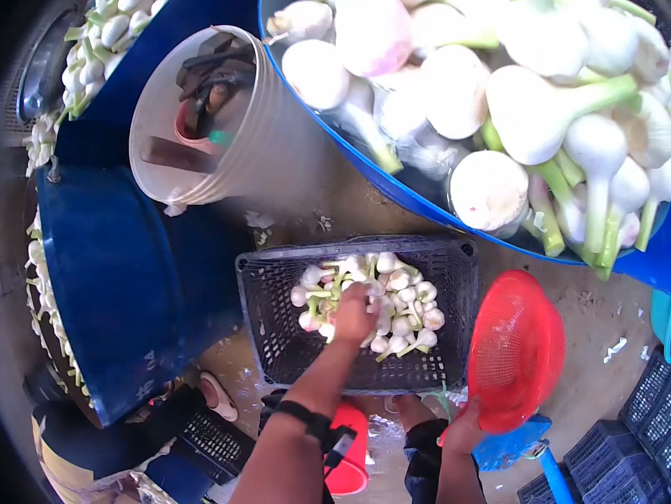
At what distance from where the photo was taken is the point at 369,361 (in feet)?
1.837

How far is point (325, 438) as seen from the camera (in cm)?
27.2

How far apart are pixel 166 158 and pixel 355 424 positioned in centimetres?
78.3

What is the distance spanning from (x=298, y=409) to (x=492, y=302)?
1.077 feet

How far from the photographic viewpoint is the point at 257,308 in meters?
0.517

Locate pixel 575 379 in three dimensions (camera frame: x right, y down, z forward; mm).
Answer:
(914, 498, 570)

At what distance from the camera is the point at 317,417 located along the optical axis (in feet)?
0.928

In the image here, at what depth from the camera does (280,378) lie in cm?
50.8

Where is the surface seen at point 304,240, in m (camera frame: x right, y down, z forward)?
(-0.083, -0.031, 0.692)

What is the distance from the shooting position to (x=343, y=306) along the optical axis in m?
0.456

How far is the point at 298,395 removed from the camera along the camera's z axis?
30.5cm

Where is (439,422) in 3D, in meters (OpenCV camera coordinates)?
(0.237, 0.407, 0.476)

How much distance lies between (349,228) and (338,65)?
21.27 inches

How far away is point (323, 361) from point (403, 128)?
337 millimetres

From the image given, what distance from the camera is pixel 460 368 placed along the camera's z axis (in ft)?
1.443

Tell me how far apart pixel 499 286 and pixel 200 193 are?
44.4 centimetres

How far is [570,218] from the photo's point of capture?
0.136 meters
